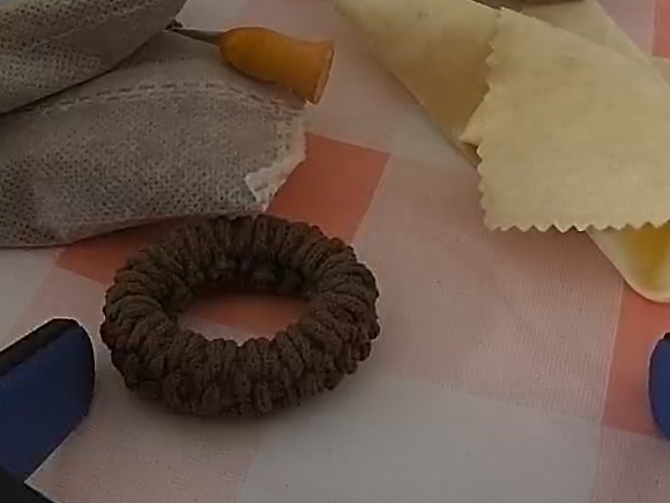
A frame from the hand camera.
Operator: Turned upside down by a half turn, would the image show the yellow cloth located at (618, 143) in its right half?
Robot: no
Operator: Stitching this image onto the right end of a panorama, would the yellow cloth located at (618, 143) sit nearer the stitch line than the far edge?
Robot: no
